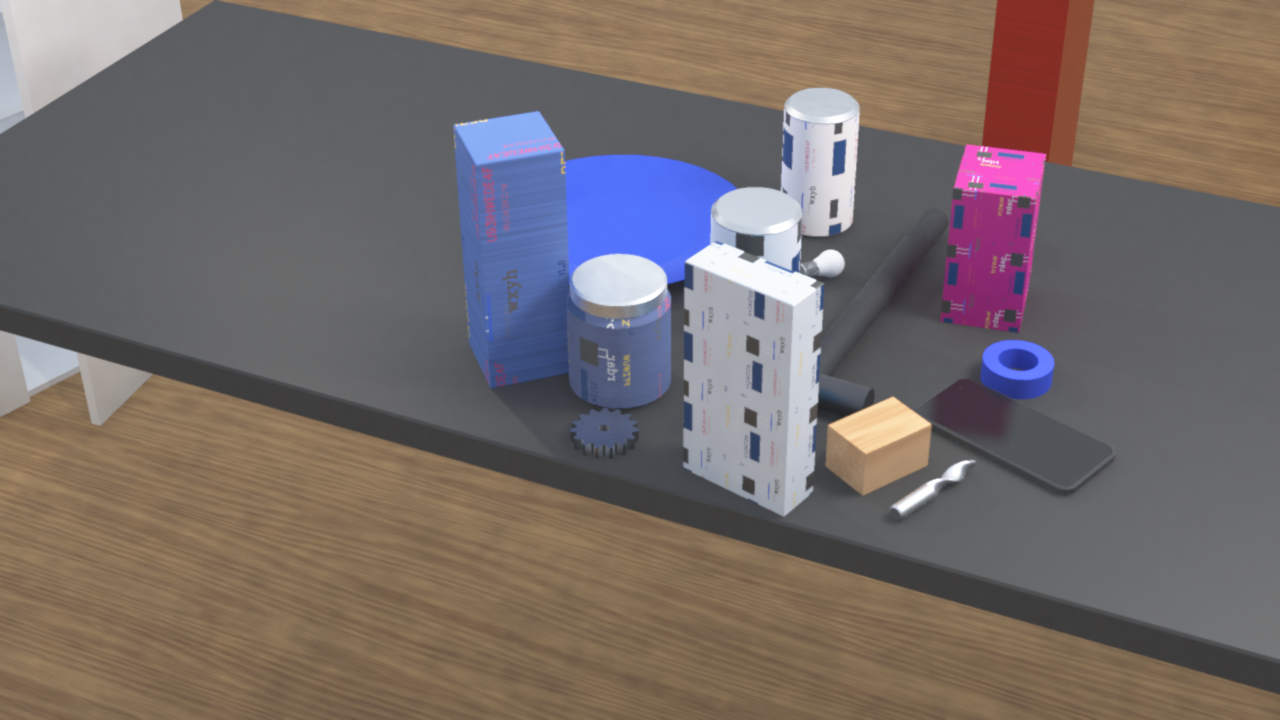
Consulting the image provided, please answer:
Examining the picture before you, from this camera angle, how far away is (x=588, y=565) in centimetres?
234.5

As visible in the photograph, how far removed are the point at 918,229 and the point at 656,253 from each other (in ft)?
0.764

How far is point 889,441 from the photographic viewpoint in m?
1.359

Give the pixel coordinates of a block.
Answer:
(878,445)

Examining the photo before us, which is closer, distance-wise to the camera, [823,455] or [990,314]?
[823,455]

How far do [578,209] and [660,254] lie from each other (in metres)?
0.111

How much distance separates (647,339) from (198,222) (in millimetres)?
516

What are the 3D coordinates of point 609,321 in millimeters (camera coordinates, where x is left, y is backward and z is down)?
(23, -1412, -29)

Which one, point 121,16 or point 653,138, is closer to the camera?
point 653,138

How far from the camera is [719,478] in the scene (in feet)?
4.512

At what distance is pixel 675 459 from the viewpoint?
140.7cm

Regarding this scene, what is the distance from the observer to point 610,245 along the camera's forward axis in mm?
1662

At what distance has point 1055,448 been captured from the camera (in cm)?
140.1

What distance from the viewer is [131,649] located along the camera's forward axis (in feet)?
7.302

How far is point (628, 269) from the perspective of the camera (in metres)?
1.443

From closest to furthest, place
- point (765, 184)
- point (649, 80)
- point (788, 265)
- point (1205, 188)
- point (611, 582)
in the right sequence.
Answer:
1. point (788, 265)
2. point (765, 184)
3. point (611, 582)
4. point (1205, 188)
5. point (649, 80)

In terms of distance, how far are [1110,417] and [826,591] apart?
89.8cm

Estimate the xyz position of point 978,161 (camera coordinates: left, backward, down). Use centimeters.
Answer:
(-27.8, -152.4, -16.3)
